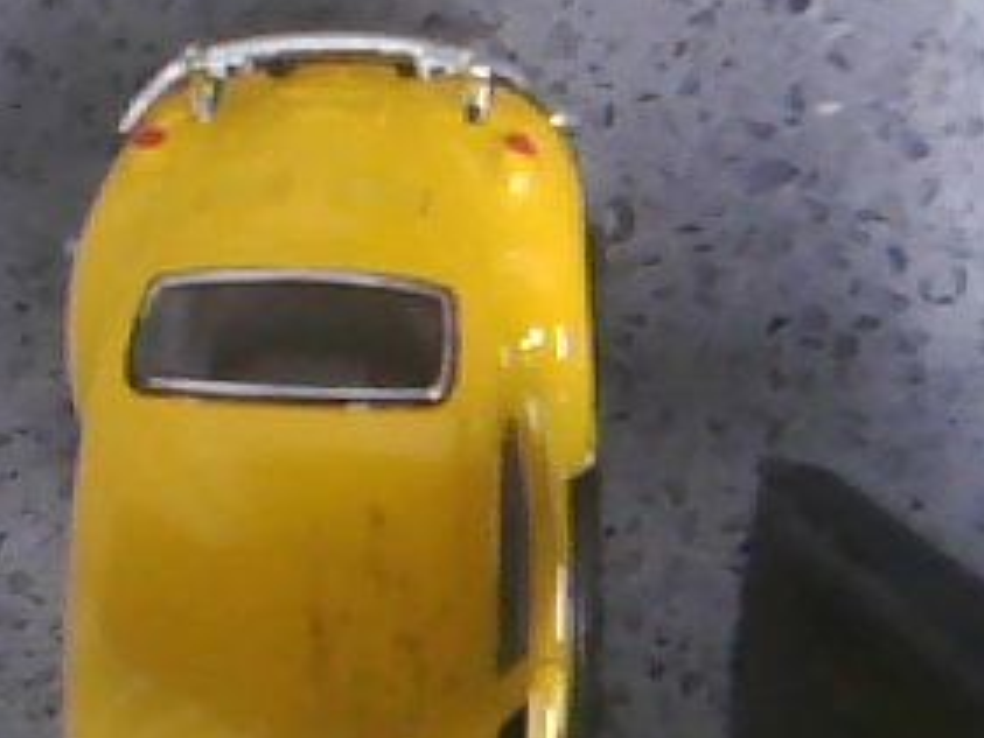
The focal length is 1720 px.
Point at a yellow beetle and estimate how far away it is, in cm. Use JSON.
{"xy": [330, 281], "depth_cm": 13.4}
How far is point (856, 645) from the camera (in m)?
0.095
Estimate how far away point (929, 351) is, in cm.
15.2
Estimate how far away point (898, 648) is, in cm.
9.0
